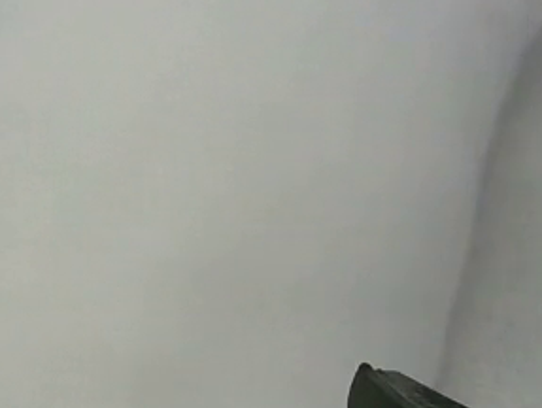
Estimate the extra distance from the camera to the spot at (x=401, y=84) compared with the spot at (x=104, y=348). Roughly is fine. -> 52 millimetres.
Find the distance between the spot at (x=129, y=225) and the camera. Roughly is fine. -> 303 millimetres.
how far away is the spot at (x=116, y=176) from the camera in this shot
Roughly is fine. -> 307 millimetres.
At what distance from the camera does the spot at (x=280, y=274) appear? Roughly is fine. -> 316 millimetres.
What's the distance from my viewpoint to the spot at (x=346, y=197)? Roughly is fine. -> 329 millimetres.
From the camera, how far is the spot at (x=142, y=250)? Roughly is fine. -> 301 millimetres.
